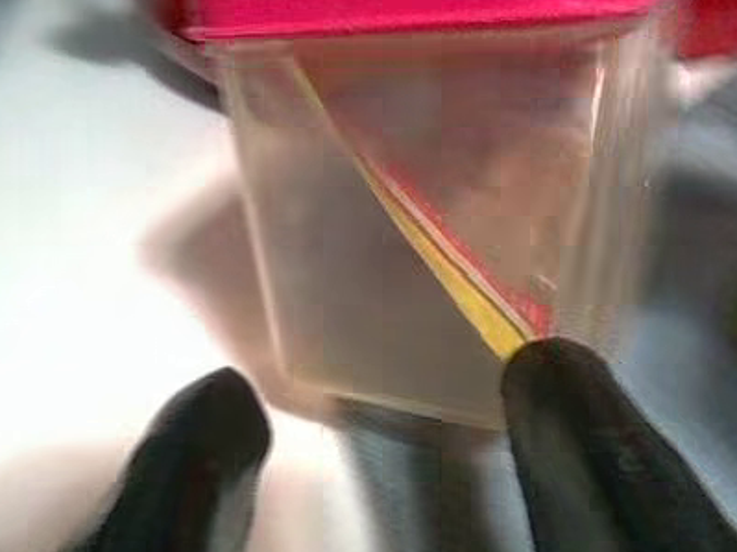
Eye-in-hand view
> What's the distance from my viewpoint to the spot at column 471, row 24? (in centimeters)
Somewhere near 10.9 centimeters.
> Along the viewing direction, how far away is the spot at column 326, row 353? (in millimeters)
It's 143 millimeters away.
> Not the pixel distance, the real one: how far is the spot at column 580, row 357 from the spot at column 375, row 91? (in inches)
I'd say 2.1 inches.
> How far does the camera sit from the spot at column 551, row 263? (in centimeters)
Maybe 12.2 centimeters.
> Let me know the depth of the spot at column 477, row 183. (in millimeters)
120 millimeters from the camera.
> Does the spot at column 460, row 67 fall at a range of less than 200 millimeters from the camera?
yes
